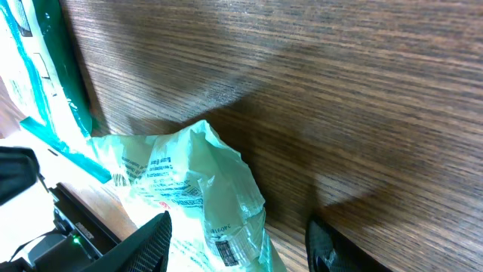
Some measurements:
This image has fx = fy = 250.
Question: the depth at the barcode at pixel <223, 248>? Measure in centimeters. Reply in plain English.
Answer: Depth: 8.7 centimeters.

Question: Tell me the horizontal and vertical moves to align the end effector with the barcode at pixel <223, 248>. Measure in centimeters. Reply in plain English.
Answer: Adjust 0.5 centimeters left and 0.2 centimeters down.

